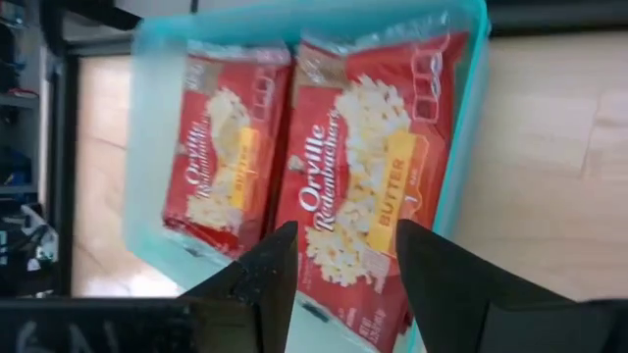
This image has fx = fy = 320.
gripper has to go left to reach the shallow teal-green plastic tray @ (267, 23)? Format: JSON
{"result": true}
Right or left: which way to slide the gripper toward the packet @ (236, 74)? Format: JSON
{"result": "left"}
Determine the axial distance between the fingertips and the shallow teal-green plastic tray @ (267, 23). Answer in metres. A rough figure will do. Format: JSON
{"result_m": 0.12}
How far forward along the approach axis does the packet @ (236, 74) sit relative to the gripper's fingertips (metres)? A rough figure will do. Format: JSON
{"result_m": 0.15}
